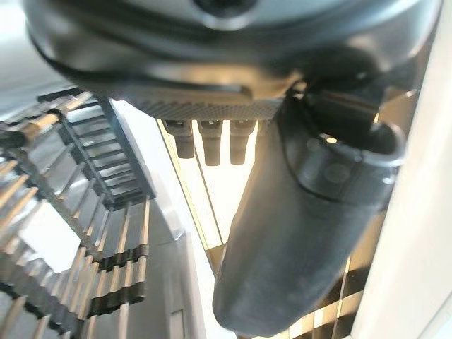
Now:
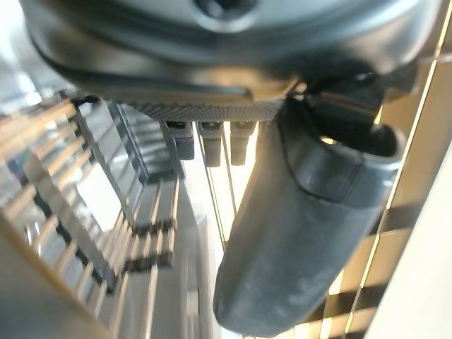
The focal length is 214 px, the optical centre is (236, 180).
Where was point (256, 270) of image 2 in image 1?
on the gripper
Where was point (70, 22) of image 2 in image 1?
on the gripper
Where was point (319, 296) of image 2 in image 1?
on the gripper
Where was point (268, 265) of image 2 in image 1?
on the gripper
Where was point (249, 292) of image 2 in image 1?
on the gripper
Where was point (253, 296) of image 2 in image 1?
on the gripper
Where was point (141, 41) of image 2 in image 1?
on the gripper
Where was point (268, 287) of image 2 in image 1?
on the gripper
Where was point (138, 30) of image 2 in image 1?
on the gripper
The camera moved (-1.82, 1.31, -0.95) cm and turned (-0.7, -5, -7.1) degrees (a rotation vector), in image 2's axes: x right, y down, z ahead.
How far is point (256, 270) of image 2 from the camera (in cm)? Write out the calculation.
Match in image 1: it moves with the camera, so can't triangulate
Estimated depth ~ 6.4 cm
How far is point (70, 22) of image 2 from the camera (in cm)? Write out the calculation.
Match in image 1: it moves with the camera, so can't triangulate
Estimated depth ~ 4.1 cm
